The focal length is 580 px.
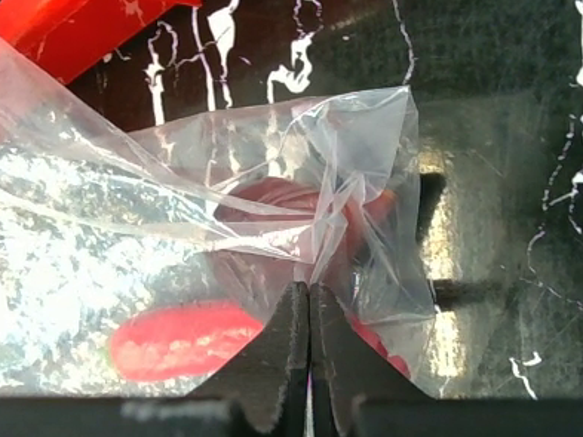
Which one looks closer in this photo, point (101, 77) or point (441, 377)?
point (441, 377)

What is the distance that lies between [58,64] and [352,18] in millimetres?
146

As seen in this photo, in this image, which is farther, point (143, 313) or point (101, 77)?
point (101, 77)

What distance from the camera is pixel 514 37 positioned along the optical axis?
0.587 ft

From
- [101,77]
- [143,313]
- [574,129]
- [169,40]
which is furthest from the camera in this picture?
[101,77]

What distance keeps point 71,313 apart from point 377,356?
14.1 centimetres

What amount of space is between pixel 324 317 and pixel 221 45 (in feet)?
0.554

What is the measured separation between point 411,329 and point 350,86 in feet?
0.301

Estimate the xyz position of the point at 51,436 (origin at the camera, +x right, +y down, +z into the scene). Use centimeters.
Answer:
(-1.4, 1.2, 3.3)

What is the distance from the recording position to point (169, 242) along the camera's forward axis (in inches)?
7.38

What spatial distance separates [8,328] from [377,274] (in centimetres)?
13.3

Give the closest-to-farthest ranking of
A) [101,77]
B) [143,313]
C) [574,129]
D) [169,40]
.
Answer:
[574,129]
[143,313]
[169,40]
[101,77]

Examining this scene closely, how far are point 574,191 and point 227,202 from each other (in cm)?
10.8

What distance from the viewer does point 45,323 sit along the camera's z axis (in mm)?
207

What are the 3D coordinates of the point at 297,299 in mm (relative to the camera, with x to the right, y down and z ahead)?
(1, 18, 128)

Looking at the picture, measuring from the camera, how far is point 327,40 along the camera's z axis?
219 mm

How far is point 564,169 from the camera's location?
0.177 metres

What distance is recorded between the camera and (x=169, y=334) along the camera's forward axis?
0.192m

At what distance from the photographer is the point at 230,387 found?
8.2 centimetres

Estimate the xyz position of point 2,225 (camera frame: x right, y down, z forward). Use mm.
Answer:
(-98, 2, 200)

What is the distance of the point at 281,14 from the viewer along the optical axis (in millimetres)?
230

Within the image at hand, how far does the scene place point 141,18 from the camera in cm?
25.9
